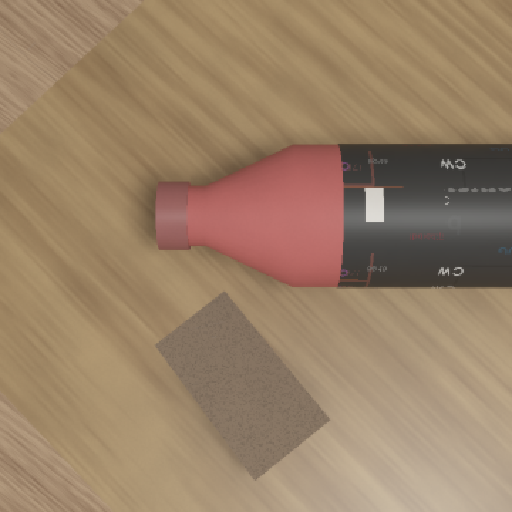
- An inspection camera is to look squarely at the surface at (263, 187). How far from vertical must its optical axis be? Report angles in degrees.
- 30°
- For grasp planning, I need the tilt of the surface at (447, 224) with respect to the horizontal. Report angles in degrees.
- 18°
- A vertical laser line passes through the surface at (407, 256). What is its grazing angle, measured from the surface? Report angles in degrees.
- 46°
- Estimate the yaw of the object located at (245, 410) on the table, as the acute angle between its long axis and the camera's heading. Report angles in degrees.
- 39°
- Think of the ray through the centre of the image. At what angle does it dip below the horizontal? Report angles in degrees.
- 80°
